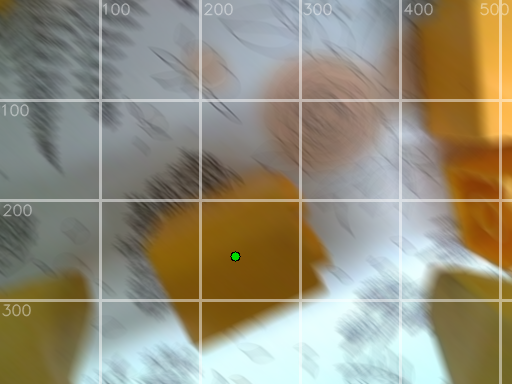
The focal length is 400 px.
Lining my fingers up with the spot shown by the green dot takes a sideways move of 0.006 m left.
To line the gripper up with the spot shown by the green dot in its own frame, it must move 0.004 m up.
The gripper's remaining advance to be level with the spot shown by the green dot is 0.006 m.
